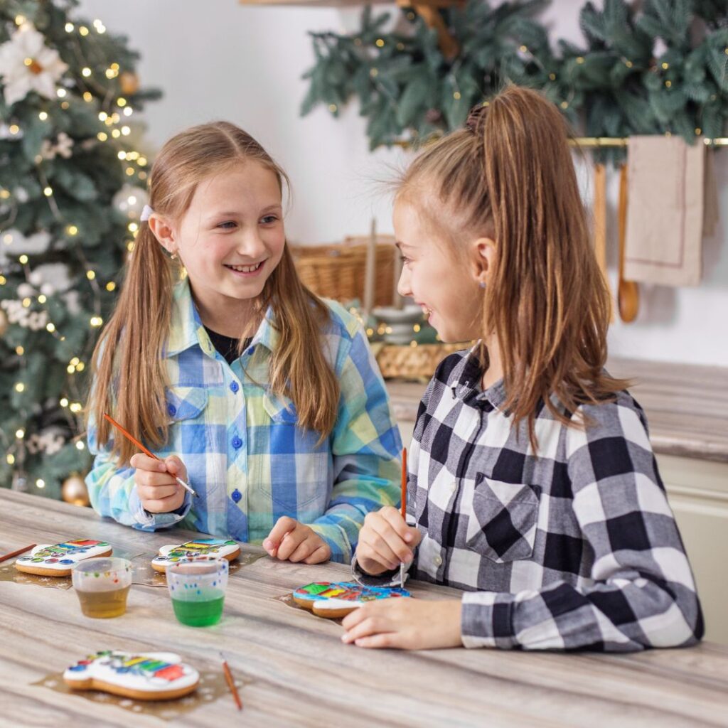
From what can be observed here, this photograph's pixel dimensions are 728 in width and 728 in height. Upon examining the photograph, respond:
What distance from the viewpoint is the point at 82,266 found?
121 inches

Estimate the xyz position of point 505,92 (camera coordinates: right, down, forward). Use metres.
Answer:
(0.17, -0.33, 1.24)

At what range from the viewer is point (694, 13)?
263cm

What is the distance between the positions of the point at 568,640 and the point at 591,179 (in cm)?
201

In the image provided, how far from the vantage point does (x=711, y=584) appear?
214cm

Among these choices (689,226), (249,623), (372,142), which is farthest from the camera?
(372,142)

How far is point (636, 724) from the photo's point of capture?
3.10 feet

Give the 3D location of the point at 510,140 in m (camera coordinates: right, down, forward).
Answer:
(0.17, -0.26, 1.20)

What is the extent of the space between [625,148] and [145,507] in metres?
1.82

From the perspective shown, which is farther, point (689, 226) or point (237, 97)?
point (237, 97)

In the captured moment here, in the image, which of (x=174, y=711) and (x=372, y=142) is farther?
(x=372, y=142)

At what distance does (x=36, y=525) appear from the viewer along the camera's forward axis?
1577mm

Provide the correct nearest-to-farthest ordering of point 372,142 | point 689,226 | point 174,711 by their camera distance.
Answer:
point 174,711 → point 689,226 → point 372,142

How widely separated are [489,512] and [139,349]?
0.71 meters

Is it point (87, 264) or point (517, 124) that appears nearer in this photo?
point (517, 124)

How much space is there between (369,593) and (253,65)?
2.73 m

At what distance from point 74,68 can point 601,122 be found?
5.00 feet

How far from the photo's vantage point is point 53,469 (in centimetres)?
306

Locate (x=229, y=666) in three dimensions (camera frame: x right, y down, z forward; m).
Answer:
(-0.14, 0.31, 1.07)

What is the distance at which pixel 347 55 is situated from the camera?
3223 mm

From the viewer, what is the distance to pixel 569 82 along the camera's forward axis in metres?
2.75

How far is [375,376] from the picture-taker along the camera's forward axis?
5.83ft

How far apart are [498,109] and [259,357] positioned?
66 cm
